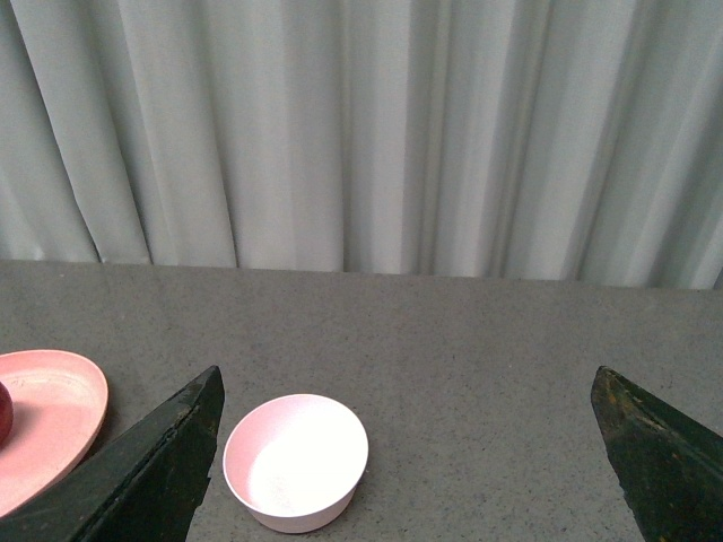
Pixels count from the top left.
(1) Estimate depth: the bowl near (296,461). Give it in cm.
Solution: 41.9 cm.
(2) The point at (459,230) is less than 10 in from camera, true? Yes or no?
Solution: No.
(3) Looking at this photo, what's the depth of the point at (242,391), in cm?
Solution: 49.9 cm.
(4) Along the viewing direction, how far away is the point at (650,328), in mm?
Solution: 603 mm.
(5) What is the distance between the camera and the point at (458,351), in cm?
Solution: 55.6 cm.
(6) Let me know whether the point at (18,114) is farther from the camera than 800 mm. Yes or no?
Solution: No.
